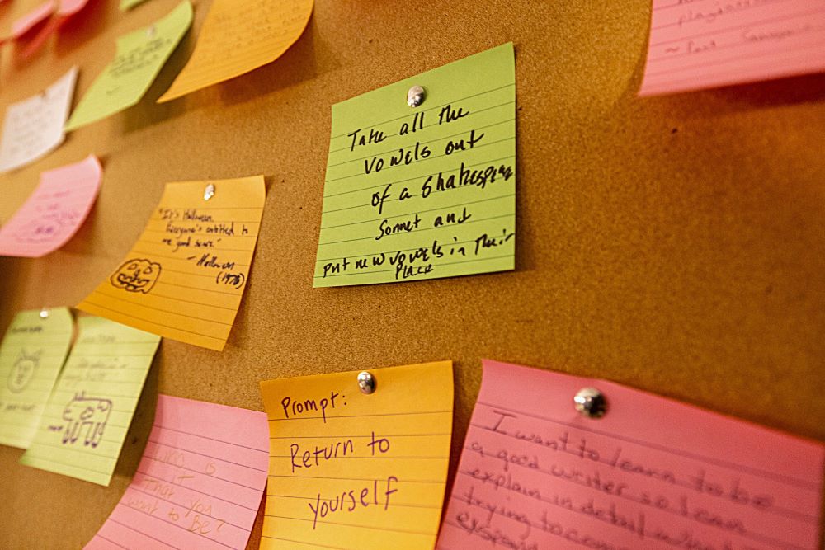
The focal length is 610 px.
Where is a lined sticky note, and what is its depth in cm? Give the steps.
Pixel: (422, 178)
Endpoints: (340, 285), (511, 44)
Apparent span = √((511 − 340)² + (285 − 44)²) = 296 px
True span ≈ 13.5 cm
Distance from the camera = focal length × true span ÷ apparent span = 610 × 13.5 ÷ 296 = 27.8 cm
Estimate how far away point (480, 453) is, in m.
0.241
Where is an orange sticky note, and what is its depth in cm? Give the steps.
Pixel: (188, 263)
Endpoints: (135, 327), (261, 176)
Apparent span = √((261 − 135)² + (327 − 176)²) = 197 px
True span ≈ 11.3 cm
Distance from the camera = focal length × true span ÷ apparent span = 610 × 11.3 ÷ 197 = 35.0 cm
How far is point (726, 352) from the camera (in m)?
0.211
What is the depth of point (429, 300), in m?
0.270
